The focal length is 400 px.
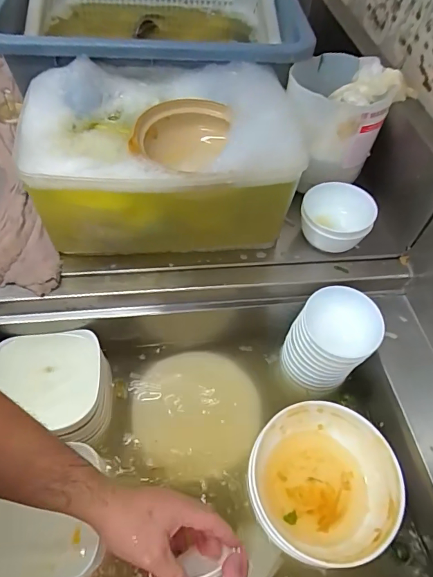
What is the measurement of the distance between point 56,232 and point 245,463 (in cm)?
40.2

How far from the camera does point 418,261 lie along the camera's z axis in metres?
0.63

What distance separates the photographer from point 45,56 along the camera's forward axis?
1.860ft

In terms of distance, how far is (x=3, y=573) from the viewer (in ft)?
1.43

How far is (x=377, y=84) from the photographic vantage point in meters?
0.62

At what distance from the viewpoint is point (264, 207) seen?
0.54 metres

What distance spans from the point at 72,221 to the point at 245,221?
0.23 meters

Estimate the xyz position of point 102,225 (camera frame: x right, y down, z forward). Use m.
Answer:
(-0.151, -0.084, 0.532)

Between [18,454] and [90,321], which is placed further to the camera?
[90,321]

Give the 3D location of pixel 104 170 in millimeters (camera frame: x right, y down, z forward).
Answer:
(-132, -138, 472)

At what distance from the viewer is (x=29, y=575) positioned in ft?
1.45

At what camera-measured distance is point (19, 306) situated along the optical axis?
550 millimetres

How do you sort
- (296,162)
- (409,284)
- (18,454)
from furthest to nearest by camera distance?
(409,284)
(296,162)
(18,454)

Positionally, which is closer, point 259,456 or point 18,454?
point 18,454

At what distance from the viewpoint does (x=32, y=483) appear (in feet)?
1.18

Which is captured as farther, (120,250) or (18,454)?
(120,250)

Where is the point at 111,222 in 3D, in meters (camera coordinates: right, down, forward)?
(-0.139, -0.087, 0.528)

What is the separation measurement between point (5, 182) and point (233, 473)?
22.65 inches

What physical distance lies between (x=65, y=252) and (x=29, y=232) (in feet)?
0.24

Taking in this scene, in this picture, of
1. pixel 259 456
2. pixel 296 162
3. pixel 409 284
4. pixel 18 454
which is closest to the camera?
pixel 18 454

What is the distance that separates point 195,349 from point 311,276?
22.7 centimetres

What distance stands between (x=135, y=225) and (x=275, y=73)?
0.32 metres

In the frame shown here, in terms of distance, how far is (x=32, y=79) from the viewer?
584 millimetres
